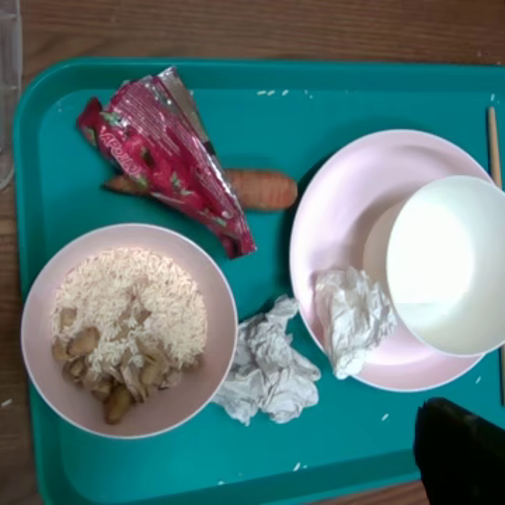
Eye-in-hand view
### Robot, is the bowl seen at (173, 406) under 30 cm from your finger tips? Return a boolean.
true

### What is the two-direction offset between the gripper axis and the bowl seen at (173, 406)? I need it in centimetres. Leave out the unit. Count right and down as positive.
[-1.6, +12.8]

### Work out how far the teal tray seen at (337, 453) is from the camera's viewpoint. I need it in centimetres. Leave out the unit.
32.7

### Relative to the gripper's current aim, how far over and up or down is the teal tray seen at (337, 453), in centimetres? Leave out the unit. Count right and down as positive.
[+9.9, +20.1]

